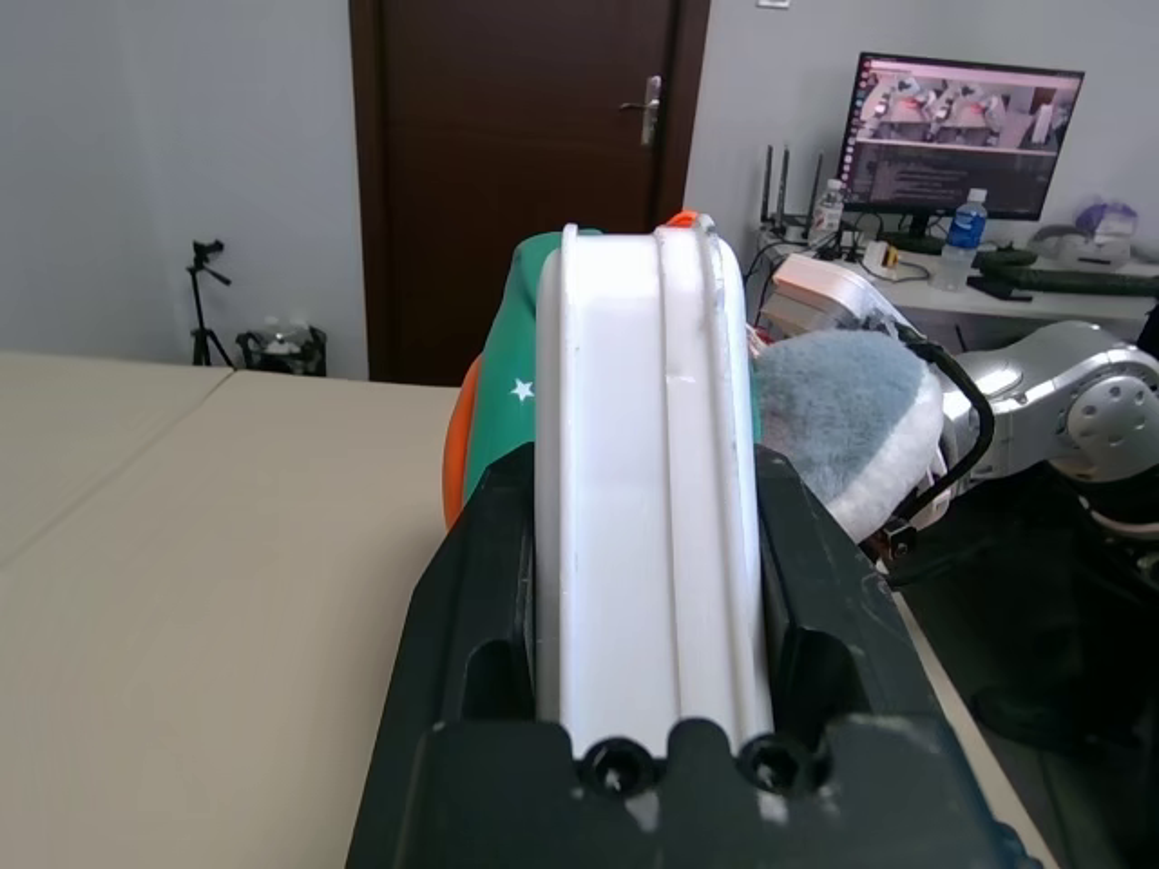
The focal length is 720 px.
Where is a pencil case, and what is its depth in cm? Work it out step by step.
Location: (641, 487)
Endpoints: (536, 495), (754, 483)
Span in pixels = √((754 − 536)² + (495 − 483)²) = 218 px
Real span ≈ 2.8 cm
Distance from the camera = focal length × real span / span in pixels = 720 × 2.8 / 218 = 9.2 cm
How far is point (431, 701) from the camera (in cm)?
7.0
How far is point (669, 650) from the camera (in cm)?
8.5
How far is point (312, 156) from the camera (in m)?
2.026
